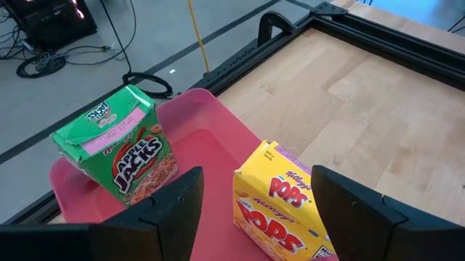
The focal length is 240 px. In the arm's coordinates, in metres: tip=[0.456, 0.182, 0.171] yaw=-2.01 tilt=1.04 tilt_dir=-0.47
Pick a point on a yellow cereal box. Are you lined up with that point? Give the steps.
Yellow cereal box: at (277, 216)
Spot straight below the gripper: (238, 257)
Gap right in the picture ~ 0.024 m
Gap up in the picture ~ 0.008 m
Picture right, in the arm's axes = (cos(yaw), sin(yaw)) = (cos(-2.01), sin(-2.01)) = (-0.425, -0.905)
Picture up, in the arm's axes = (-sin(yaw), cos(yaw)) = (0.905, -0.425)
Move = gap right * picture right + gap up * picture up = 0.024 * (-0.425, -0.905) + 0.008 * (0.905, -0.425) = (-0.003, -0.025) m
Target = tip + move = (0.456, 0.182) + (-0.003, -0.025) = (0.453, 0.157) m
Distance to move = sqrt((-0.003)**2 + (-0.025)**2) = 0.025 m
Lined up (within 0.02 m)? 0.025 >= 0.02, so no
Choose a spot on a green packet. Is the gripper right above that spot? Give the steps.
Green packet: at (112, 142)
Spot straight below the gripper: (238, 257)
Gap right in the picture ~ -0.106 m
Gap up in the picture ~ 0.059 m
Picture right, in the arm's axes = (cos(yaw), sin(yaw)) = (cos(-2.01), sin(-2.01)) = (-0.425, -0.905)
Picture up, in the arm's axes = (-sin(yaw), cos(yaw)) = (0.905, -0.425)
Move = gap right * picture right + gap up * picture up = -0.106 * (-0.425, -0.905) + 0.059 * (0.905, -0.425) = (0.098, 0.071) m
Target = tip + move = (0.456, 0.182) + (0.098, 0.071) = (0.554, 0.253) m
Distance to move = sqrt(0.098**2 + 0.071**2) = 0.121 m
Lined up (within 0.02 m)? 0.121 >= 0.02, so no
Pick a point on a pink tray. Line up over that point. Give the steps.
Pink tray: at (213, 143)
Spot straight below the gripper: (238, 257)
Gap right in the picture ~ -0.032 m
Gap up in the picture ~ 0.137 m
Picture right, in the arm's axes = (cos(yaw), sin(yaw)) = (cos(-2.01), sin(-2.01)) = (-0.425, -0.905)
Picture up, in the arm's axes = (-sin(yaw), cos(yaw)) = (0.905, -0.425)
Move = gap right * picture right + gap up * picture up = -0.032 * (-0.425, -0.905) + 0.137 * (0.905, -0.425) = (0.138, -0.029) m
Target = tip + move = (0.456, 0.182) + (0.138, -0.029) = (0.594, 0.153) m
Distance to move = sqrt(0.138**2 + (-0.029)**2) = 0.141 m
Lined up before moving (within 0.02 m)? 0.141 >= 0.02, so no
